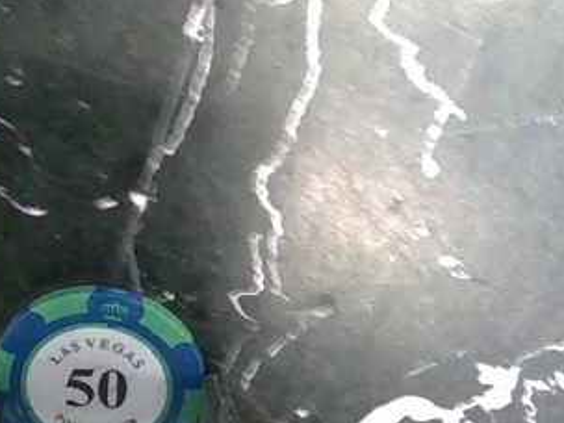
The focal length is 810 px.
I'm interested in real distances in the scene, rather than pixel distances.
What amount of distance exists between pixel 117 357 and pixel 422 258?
56 millimetres

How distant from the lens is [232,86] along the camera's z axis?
0.129 m

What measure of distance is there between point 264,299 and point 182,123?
3.5 centimetres

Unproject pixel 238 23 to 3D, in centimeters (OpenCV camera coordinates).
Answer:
(-0.7, -2.8, 12.6)

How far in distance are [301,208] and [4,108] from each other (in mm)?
51

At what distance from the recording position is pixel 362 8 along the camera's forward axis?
128 mm

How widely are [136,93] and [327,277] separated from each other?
46 millimetres

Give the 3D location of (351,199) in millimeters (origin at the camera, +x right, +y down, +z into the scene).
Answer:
(11, -2, 139)

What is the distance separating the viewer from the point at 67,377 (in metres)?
0.138

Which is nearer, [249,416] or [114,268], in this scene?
[249,416]

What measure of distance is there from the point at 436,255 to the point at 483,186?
14 millimetres

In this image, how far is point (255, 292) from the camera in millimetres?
143

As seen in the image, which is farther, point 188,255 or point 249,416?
point 188,255

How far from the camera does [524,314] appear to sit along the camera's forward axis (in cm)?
15.2

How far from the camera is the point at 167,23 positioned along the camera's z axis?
0.124 metres

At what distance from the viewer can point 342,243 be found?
142 mm

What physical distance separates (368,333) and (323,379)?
0.040 ft

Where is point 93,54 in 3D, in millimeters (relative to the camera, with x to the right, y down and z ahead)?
(-29, -24, 124)

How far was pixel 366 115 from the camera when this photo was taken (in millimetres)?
134

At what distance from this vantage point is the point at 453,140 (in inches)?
5.42
